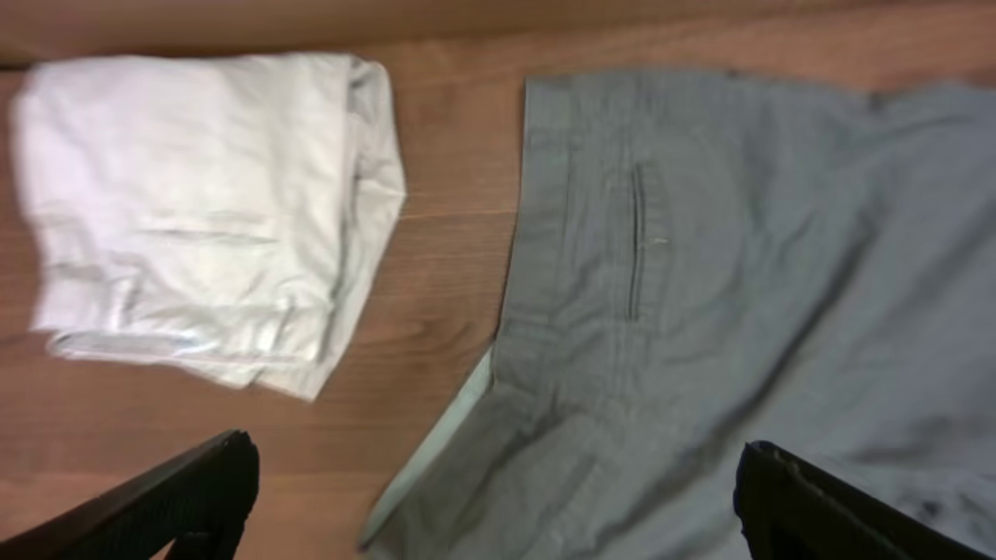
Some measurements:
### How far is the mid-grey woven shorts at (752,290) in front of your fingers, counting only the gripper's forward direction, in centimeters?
29

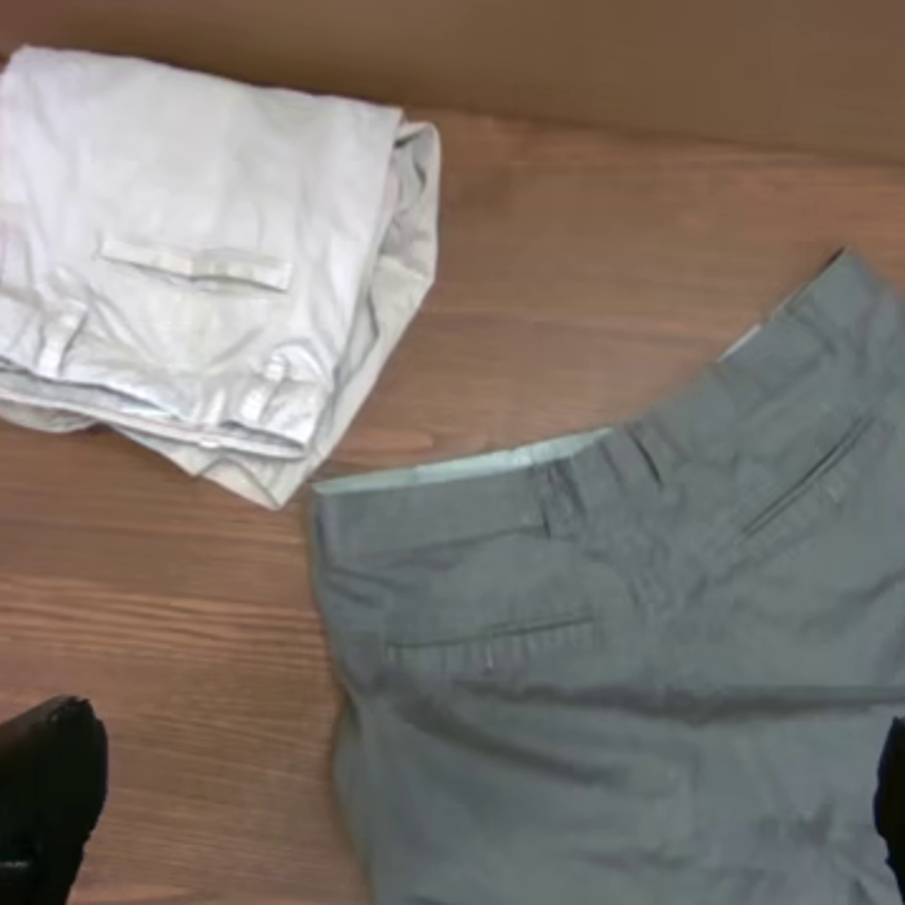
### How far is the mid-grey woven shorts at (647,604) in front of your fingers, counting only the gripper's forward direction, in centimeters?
35

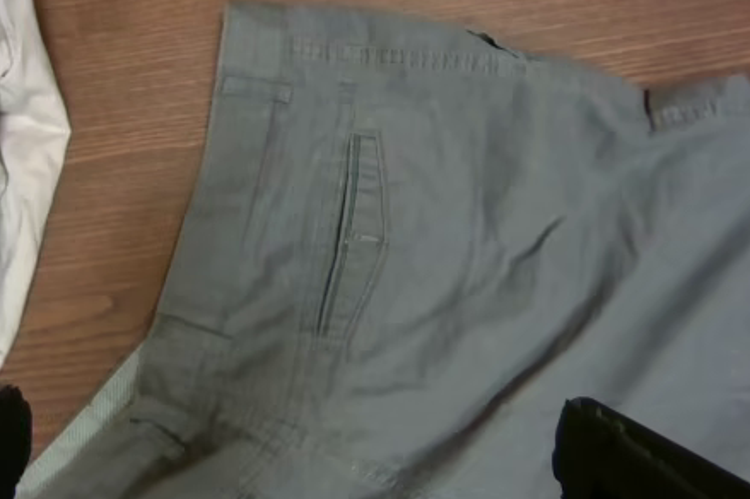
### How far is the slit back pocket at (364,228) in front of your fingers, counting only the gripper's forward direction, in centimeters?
25

